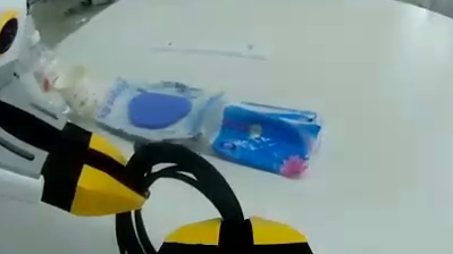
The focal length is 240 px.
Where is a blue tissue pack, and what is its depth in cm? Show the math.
Position in the image: (266, 137)
Endpoints: (222, 123), (314, 148)
Span in pixels = sqrt((314 - 222)^2 + (148 - 123)^2) = 95 px
Real span ≈ 12.6 cm
Depth = focal length * real span / span in pixels = 240 * 12.6 / 95 = 31.8 cm
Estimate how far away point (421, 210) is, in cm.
21.3
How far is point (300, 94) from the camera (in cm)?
38.5
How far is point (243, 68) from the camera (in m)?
0.451
